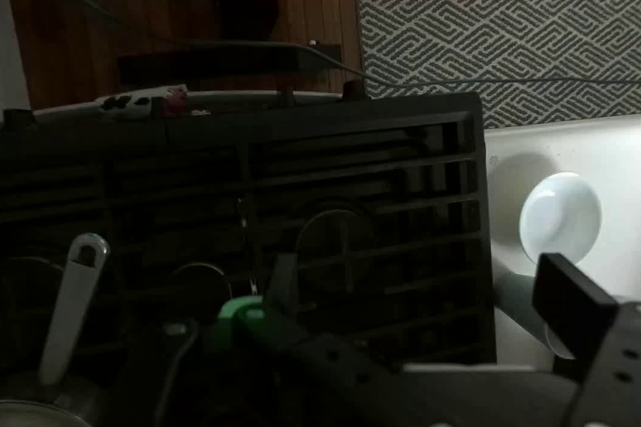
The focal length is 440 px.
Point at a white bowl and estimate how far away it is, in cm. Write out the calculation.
Position in the image: (560, 221)
Endpoints: (519, 217), (601, 218)
Size in pixels = √((601 - 519)² + (218 - 217)²) = 82 px
Physical size ≈ 11.6 cm
Depth = focal length × physical size / size in pixels = 440 × 11.6 / 82 = 62.2 cm
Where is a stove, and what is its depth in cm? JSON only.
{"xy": [342, 183], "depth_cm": 55.2}
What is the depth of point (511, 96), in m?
1.603
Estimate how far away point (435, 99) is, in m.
0.540
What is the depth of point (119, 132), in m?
0.472
